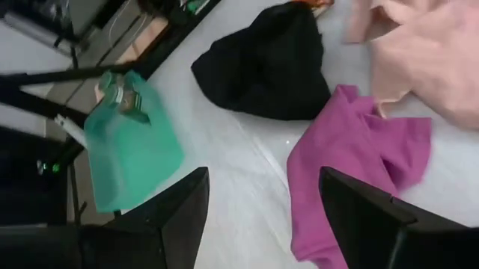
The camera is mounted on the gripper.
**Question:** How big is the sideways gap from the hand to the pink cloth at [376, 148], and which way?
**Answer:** Right by 5.6 in

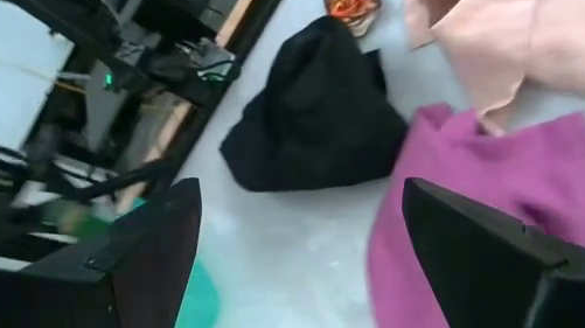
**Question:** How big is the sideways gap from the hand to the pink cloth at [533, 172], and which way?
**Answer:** Right by 6.3 in

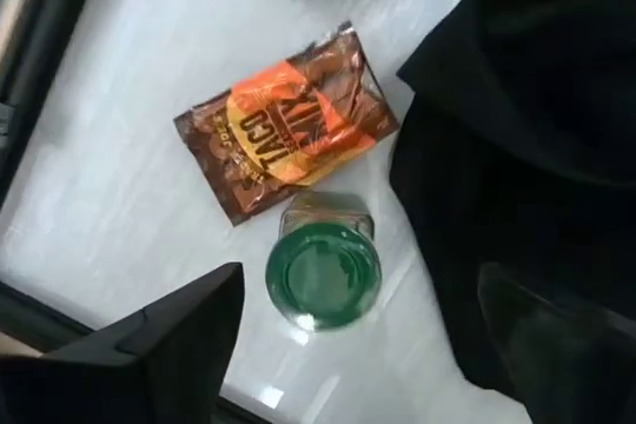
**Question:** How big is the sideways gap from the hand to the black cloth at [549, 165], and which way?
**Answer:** Right by 3.3 in

